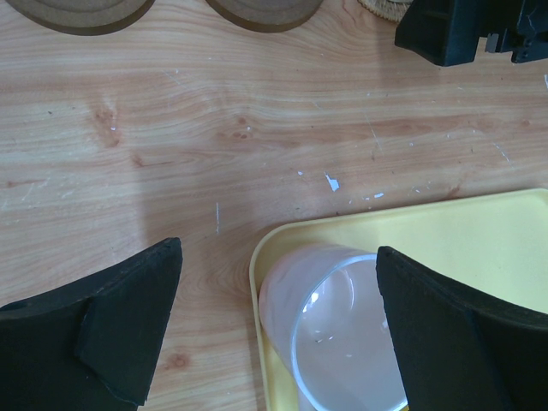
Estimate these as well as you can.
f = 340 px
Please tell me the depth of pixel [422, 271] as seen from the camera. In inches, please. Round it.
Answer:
4
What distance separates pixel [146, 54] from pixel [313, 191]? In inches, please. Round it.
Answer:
6
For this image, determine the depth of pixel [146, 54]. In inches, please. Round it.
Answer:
9
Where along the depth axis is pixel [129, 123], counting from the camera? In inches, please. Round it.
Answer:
9
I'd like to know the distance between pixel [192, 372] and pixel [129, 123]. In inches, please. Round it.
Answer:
7
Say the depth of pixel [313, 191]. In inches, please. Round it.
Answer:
10
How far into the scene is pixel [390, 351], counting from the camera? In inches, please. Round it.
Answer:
8
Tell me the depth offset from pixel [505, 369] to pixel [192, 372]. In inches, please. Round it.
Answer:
7
